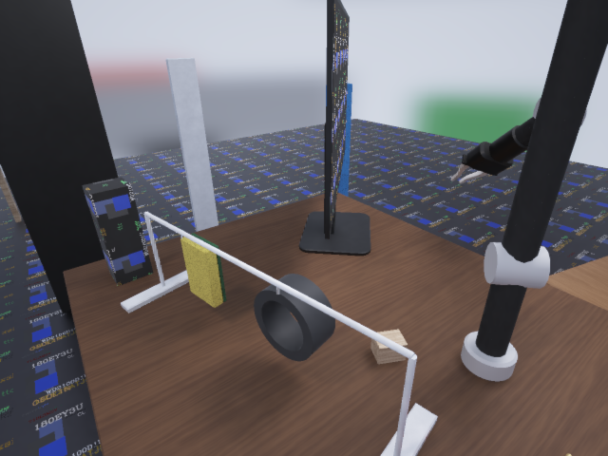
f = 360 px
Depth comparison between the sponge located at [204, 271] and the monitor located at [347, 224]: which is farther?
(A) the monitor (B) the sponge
(A)
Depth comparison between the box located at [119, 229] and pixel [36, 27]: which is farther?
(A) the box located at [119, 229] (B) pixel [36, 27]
(B)
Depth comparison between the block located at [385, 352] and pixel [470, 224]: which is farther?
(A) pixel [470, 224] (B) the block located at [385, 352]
(A)
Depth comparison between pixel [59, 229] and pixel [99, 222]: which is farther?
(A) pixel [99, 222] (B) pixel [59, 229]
(B)
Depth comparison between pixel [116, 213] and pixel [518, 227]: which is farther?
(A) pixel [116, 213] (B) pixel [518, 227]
(A)
